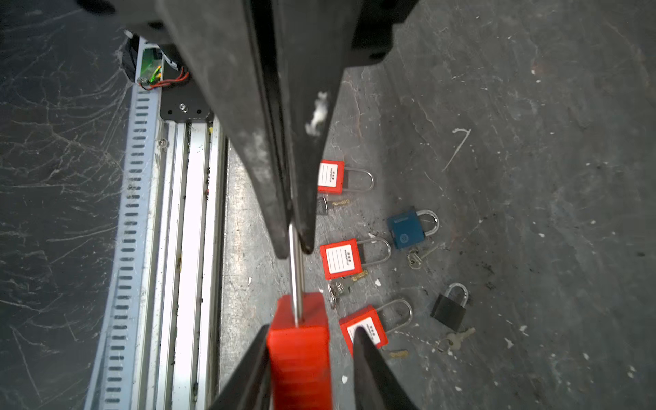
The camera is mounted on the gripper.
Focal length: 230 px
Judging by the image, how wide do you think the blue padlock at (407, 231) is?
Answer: 3.8 cm.
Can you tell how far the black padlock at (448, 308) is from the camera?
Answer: 27.5 cm.
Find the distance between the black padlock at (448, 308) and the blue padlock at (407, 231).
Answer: 9.7 cm.
